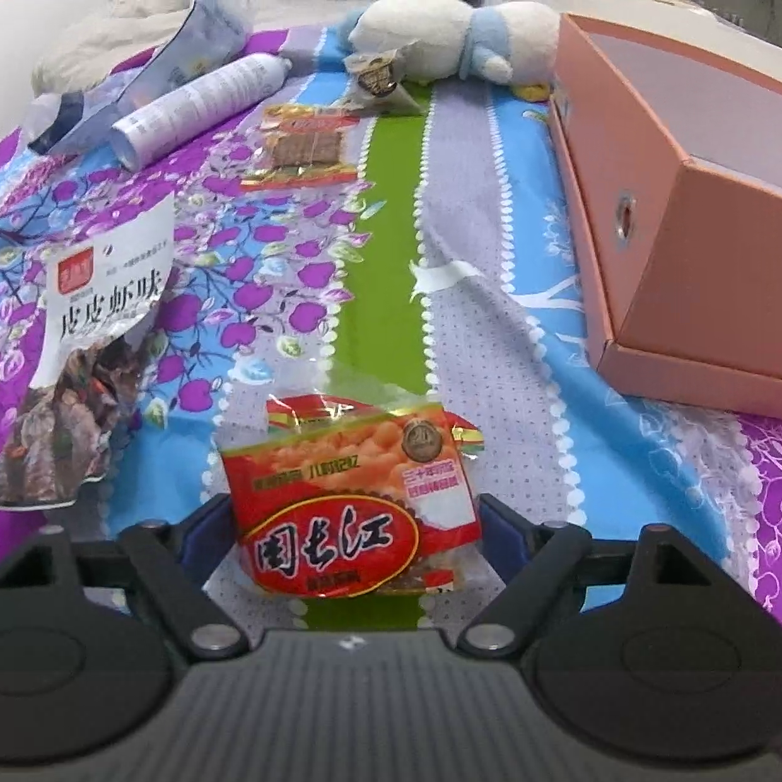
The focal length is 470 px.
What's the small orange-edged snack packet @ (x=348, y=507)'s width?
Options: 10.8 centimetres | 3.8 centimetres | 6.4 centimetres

6.4 centimetres

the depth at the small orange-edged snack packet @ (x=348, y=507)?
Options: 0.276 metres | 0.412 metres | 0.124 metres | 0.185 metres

0.124 metres

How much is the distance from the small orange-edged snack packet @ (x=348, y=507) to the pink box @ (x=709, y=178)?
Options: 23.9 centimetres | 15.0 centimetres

15.0 centimetres

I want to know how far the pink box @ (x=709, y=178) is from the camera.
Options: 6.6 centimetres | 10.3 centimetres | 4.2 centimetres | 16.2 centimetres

10.3 centimetres

